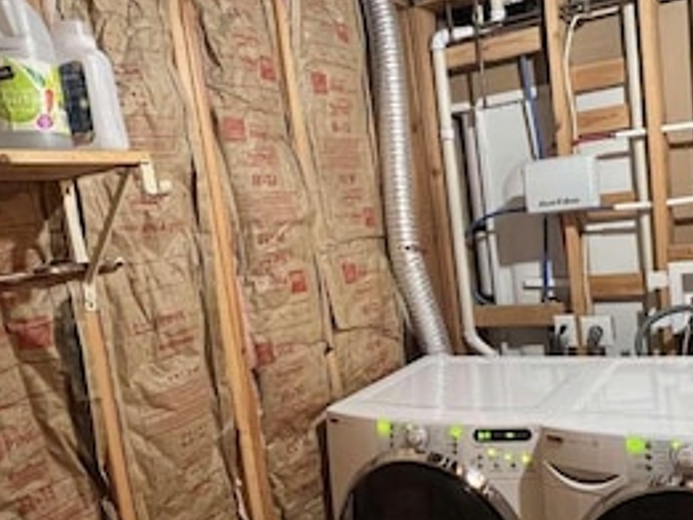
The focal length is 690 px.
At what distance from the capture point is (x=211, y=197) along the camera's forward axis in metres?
1.76

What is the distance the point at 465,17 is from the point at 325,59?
719 millimetres

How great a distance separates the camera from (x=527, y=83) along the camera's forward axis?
241cm

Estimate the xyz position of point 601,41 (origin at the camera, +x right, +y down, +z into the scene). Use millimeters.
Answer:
(874, -734, 2271)

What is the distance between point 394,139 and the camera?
2318 millimetres

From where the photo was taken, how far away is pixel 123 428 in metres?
1.52

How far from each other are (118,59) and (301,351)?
875mm

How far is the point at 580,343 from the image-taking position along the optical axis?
7.46 ft

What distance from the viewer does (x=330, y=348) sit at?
6.82 feet

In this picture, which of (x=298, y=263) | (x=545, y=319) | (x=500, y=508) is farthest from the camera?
(x=545, y=319)

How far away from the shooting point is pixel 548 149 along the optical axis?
7.86ft

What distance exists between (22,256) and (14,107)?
0.35 m

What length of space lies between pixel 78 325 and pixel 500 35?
1727 mm

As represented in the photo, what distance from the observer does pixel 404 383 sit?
6.76ft

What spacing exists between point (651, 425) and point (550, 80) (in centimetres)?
136

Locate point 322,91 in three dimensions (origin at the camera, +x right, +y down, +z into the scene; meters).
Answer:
(-0.05, -0.51, 2.17)

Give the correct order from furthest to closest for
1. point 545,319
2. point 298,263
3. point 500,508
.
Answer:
point 545,319
point 298,263
point 500,508

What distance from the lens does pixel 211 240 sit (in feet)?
5.73

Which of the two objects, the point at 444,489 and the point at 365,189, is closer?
the point at 444,489

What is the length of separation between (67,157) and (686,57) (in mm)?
1871

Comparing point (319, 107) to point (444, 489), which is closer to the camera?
point (444, 489)

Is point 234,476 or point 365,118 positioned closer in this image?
point 234,476

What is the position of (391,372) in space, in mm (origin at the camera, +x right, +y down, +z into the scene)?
(170, 391, 2323)
